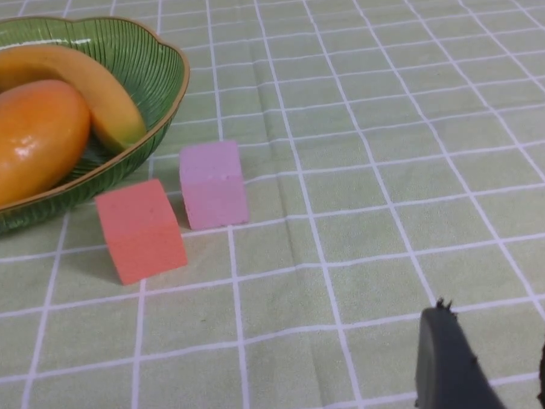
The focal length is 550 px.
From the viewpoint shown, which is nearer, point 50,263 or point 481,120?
point 50,263

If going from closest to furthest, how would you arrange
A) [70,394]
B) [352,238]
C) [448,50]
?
[70,394] < [352,238] < [448,50]

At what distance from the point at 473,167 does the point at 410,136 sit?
1.95 inches

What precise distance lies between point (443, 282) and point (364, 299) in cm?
4.2

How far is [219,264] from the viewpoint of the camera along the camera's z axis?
0.295 metres

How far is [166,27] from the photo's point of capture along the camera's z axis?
0.529m

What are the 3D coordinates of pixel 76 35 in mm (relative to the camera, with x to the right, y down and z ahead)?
(-155, -133, 443)

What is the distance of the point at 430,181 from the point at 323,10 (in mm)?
268

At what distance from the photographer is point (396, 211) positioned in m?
0.316

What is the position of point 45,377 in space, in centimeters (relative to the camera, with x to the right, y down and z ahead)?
(-10.3, 7.9, 25.0)

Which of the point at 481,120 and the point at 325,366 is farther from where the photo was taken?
the point at 481,120

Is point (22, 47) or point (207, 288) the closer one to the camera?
point (207, 288)

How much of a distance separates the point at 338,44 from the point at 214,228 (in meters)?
0.241

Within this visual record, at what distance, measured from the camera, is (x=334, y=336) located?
255mm

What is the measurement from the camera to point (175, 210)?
32.8 cm

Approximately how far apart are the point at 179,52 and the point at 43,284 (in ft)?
0.620

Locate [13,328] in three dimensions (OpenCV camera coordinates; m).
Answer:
(-0.127, 0.061, 0.273)

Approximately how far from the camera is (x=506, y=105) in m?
0.388

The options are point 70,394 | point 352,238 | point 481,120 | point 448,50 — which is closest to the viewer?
point 70,394

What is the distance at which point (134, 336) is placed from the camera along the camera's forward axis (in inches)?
10.38

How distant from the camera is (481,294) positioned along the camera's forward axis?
26.7cm

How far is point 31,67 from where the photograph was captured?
40.7 cm

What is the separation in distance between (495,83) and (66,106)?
30.3cm
